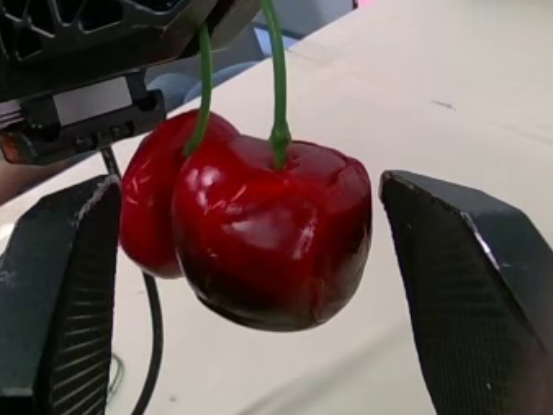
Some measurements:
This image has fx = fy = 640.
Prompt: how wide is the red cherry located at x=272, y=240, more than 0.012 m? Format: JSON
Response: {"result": true}

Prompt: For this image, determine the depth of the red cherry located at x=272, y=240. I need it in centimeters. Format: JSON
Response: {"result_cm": 8.4}

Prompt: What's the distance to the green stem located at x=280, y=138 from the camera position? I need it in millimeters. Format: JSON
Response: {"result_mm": 93}

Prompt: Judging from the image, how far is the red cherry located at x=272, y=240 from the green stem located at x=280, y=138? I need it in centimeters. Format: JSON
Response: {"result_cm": 1.7}

